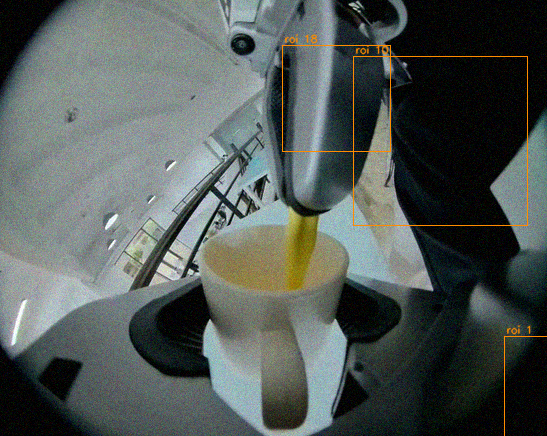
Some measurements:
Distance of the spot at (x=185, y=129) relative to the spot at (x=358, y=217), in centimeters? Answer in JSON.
{"answer_cm": 613.3}
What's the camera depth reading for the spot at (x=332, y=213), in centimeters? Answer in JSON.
{"answer_cm": 42.2}
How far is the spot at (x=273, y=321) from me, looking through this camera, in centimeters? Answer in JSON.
{"answer_cm": 6.8}
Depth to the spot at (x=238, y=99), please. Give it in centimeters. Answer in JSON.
{"answer_cm": 372.0}
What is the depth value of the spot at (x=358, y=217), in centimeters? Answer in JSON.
{"answer_cm": 35.2}
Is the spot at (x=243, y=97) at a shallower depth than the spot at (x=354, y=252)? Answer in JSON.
{"answer": false}
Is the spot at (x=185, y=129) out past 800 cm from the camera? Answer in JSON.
{"answer": false}
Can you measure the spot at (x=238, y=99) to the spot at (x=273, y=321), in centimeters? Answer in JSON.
{"answer_cm": 579.9}
